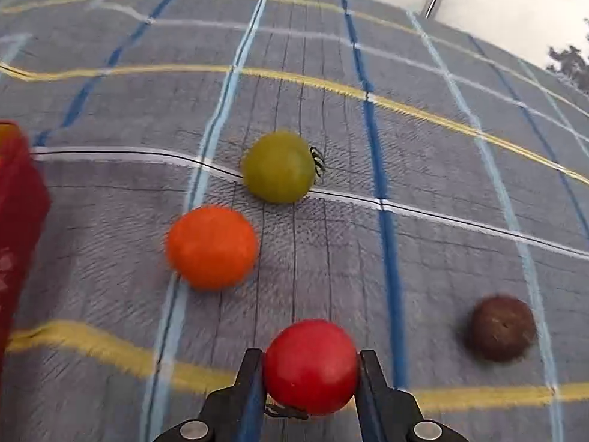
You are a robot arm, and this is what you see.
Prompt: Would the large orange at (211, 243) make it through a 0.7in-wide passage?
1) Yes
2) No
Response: 2

